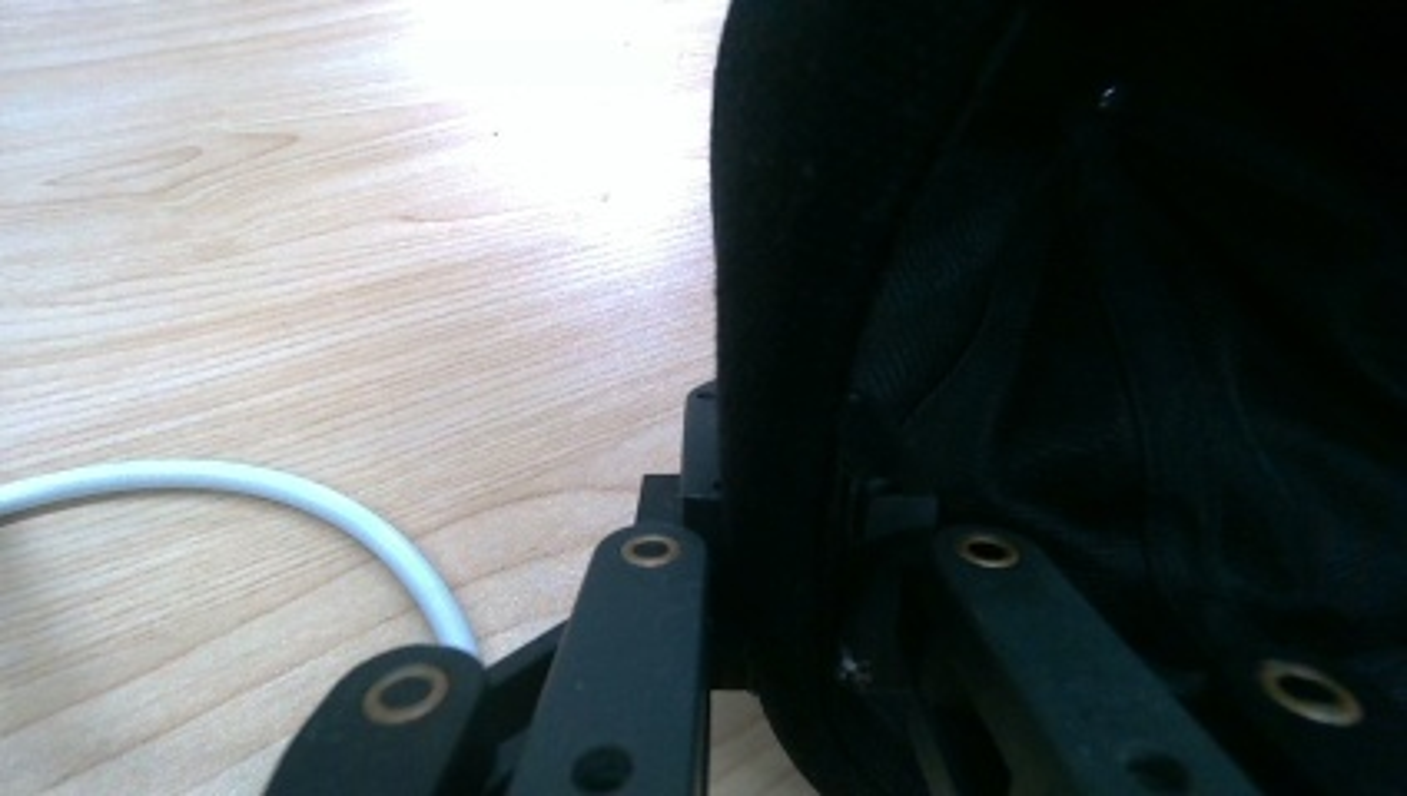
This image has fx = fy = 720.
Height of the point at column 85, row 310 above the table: 0 millimeters
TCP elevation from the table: 40 millimeters
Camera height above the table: 130 millimeters
